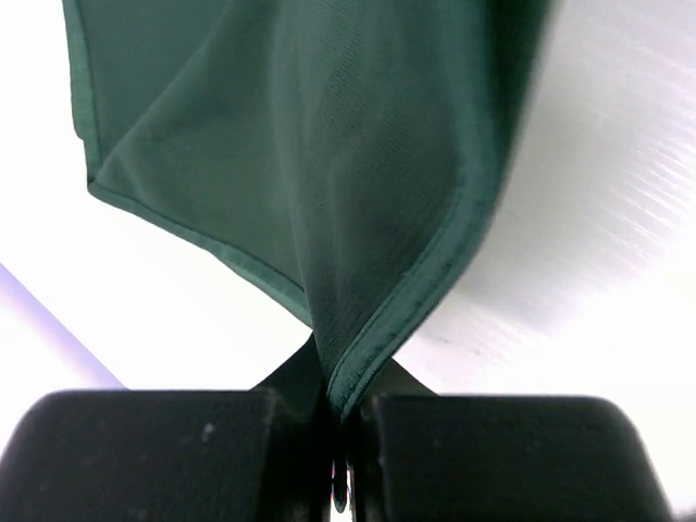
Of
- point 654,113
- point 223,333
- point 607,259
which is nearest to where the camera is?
point 654,113

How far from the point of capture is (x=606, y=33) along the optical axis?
0.333 ft

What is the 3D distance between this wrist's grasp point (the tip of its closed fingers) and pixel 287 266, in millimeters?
46

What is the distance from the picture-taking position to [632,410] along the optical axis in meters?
0.14

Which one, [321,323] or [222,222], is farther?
[222,222]

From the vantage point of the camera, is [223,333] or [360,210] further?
[223,333]

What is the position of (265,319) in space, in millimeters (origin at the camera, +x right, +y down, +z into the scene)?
(-47, 32, 242)

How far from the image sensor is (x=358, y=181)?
0.406 ft

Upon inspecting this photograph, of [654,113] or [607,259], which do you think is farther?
[607,259]

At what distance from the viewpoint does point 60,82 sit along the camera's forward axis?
24.3 cm

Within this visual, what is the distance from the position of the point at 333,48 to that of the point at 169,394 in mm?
111

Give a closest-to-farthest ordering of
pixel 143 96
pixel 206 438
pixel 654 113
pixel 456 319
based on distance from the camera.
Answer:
pixel 206 438, pixel 654 113, pixel 456 319, pixel 143 96

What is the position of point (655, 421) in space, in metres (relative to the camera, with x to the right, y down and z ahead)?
(0.103, 0.053, 0.141)

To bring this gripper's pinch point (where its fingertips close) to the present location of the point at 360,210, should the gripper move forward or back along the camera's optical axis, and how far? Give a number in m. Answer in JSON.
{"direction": "back", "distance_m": 0.025}

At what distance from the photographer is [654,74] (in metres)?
0.10

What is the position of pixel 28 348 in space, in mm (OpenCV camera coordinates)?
(-363, 96, 478)

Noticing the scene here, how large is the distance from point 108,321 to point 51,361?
0.15 metres

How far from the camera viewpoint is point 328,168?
129 millimetres

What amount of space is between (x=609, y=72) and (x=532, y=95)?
0.061 feet

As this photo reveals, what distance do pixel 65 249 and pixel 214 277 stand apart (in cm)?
20.0

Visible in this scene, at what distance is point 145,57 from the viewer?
183mm

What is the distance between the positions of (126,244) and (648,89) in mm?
298

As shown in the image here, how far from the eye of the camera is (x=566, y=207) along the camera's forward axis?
125mm

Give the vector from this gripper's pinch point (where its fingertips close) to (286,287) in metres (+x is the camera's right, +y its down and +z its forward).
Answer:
(-0.024, -0.007, 0.041)

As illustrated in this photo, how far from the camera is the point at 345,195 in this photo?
12.6 centimetres

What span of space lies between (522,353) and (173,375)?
303mm

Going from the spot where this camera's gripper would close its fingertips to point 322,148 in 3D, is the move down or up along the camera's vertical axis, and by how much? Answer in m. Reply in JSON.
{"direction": "up", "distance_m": 0.053}
